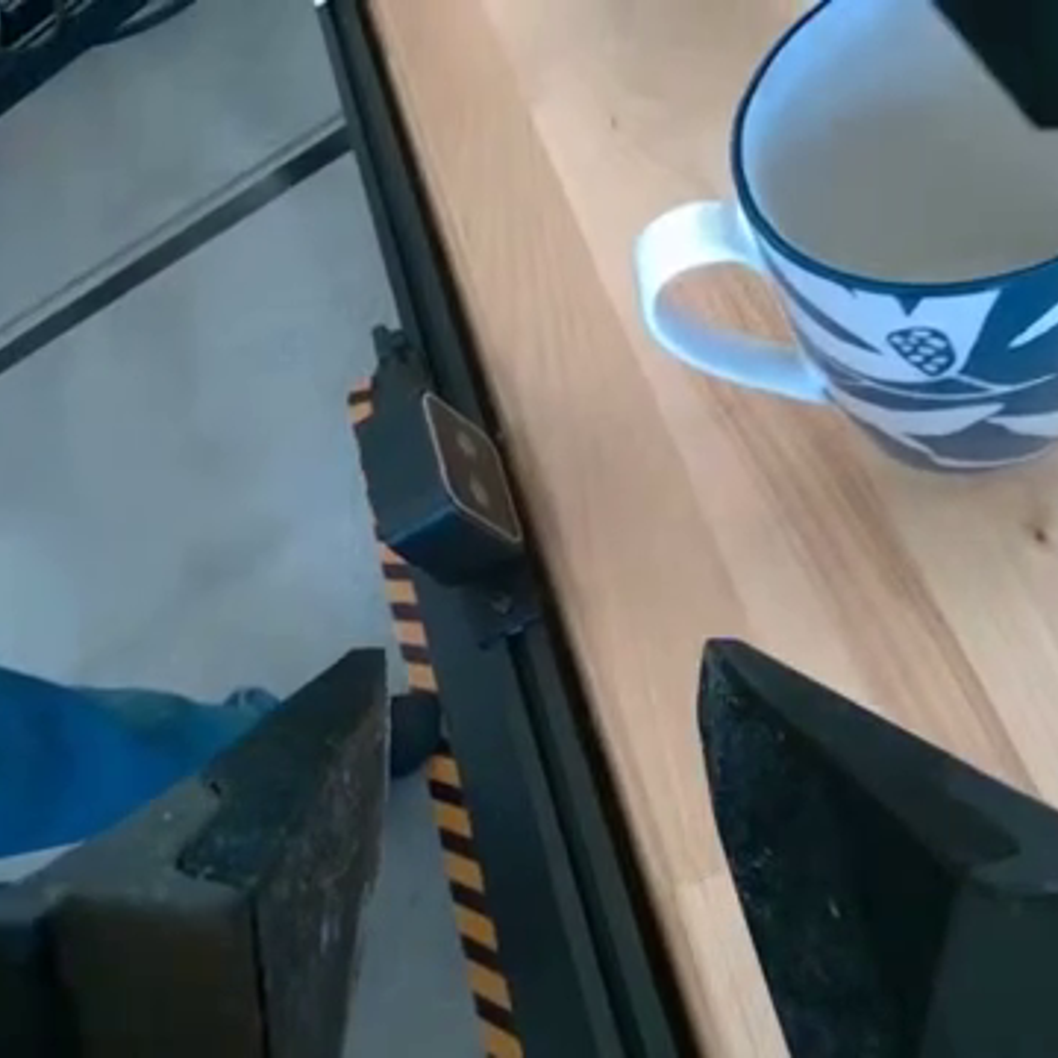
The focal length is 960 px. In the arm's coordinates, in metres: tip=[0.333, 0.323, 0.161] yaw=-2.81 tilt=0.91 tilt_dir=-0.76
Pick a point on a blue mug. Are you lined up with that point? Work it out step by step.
Blue mug: pixel (947, 354)
Spot straight below the gripper: (839, 832)
Gap right in the image ≈ 0.049 m
Gap up in the image ≈ 0.076 m
Image right, in the arm's axes = (cos(yaw), sin(yaw)) = (cos(-2.81), sin(-2.81)) = (-0.946, -0.326)
Image up, in the arm's axes = (-sin(yaw), cos(yaw)) = (0.326, -0.946)
Move = gap right * image right + gap up * image up = 0.049 * (-0.946, -0.326) + 0.076 * (0.326, -0.946) = (-0.022, -0.088) m
New position = tip + move = (0.333, 0.323) + (-0.022, -0.088) = (0.311, 0.235) m
Length of the move = sqrt((-0.022)^2 + (-0.088)^2) = 0.091 m
Lined up (within 0.02 m)? 0.091 >= 0.02, so no
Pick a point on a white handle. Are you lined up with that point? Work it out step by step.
White handle: pixel (700, 236)
Spot straight below the gripper: (839, 832)
Gap right in the image ≈ 0.006 m (measured in the arm's xy plane; from this camera angle, the point appears left of the landing spot)
Gap up in the image ≈ 0.121 m
Image right, in the arm's axes = (cos(yaw), sin(yaw)) = (cos(-2.81), sin(-2.81)) = (-0.946, -0.326)
Image up, in the arm's axes = (-sin(yaw), cos(yaw)) = (0.326, -0.946)
Move = gap right * image right + gap up * image up = 0.006 * (-0.946, -0.326) + 0.121 * (0.326, -0.946) = (0.034, -0.116) m
New position = tip + move = (0.333, 0.323) + (0.034, -0.116) = (0.367, 0.207) m
Length of the move = sqrt(0.034^2 + (-0.116)^2) = 0.121 m
Lined up (within 0.02 m)? 0.121 >= 0.02, so no
